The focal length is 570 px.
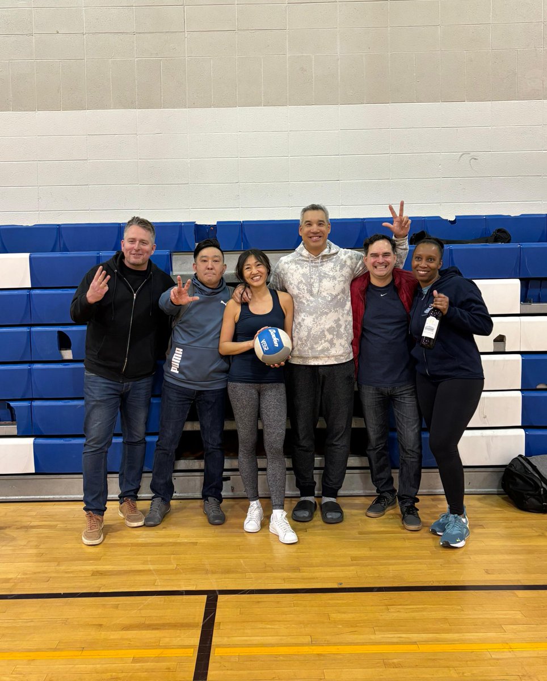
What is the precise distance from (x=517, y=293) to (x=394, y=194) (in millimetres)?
1475

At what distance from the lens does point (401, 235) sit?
300cm

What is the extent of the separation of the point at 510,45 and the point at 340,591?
13.8ft

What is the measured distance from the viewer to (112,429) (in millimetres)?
3068

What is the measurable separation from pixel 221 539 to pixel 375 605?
36.9 inches

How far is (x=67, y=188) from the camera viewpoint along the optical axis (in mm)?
4539

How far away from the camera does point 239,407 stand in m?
3.00

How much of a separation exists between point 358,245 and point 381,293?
1157 mm

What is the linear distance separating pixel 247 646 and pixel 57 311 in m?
2.26

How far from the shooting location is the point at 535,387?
350 centimetres

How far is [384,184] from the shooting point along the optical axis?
4547 millimetres

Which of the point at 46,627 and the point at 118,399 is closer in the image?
the point at 46,627

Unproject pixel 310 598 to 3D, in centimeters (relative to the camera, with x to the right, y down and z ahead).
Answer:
(15, 107, 236)

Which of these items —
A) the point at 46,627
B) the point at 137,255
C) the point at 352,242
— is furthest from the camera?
the point at 352,242

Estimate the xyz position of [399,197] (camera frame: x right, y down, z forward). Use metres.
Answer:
(1.01, -1.14, 4.56)

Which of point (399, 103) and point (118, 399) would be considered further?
point (399, 103)

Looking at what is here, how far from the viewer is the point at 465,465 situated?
3.48m

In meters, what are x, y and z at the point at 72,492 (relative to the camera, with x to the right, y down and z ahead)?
(-1.24, 0.94, 3.51)

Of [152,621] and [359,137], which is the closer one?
[152,621]

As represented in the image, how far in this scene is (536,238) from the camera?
418 cm

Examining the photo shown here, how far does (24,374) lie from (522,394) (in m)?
3.03

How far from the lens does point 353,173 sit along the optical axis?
453 centimetres

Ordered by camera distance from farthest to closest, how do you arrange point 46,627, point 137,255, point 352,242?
point 352,242 > point 137,255 > point 46,627
